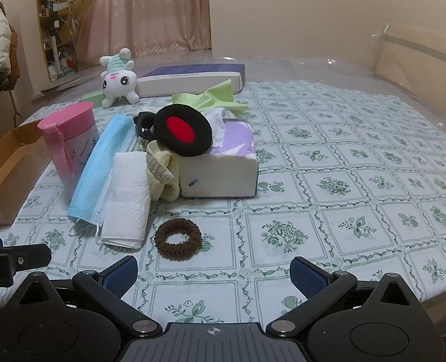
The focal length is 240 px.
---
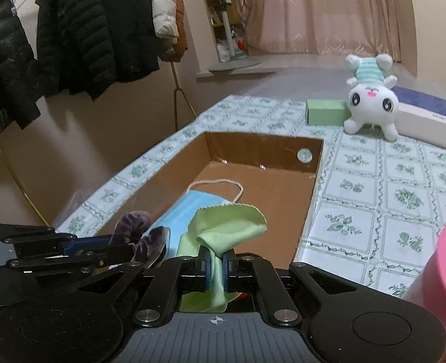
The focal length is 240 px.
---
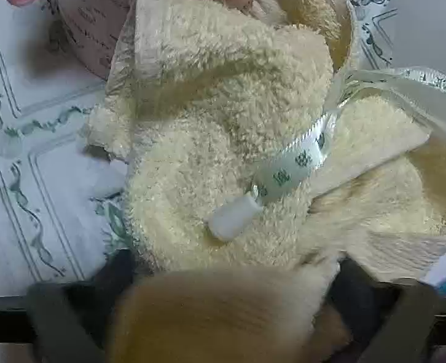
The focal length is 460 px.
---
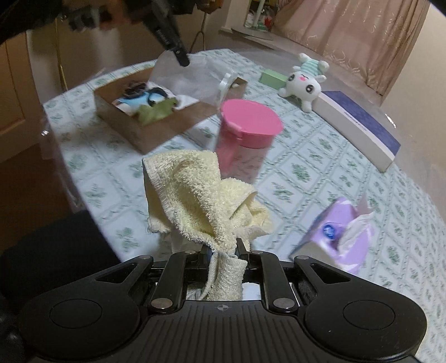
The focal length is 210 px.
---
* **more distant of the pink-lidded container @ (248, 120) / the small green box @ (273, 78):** The small green box.
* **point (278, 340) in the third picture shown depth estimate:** 97 mm.
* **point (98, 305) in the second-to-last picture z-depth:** 98 mm.
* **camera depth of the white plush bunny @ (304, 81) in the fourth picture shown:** 560 mm.
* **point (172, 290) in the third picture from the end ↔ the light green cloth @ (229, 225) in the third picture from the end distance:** 71 mm.
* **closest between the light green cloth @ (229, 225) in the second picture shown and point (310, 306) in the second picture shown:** Point (310, 306) in the second picture shown.
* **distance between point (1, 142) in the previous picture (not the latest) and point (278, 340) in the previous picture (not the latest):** 128 mm.
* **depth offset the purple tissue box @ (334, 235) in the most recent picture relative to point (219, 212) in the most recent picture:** 124 mm.
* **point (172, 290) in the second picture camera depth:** 73 mm.
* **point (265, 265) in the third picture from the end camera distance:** 95 mm.
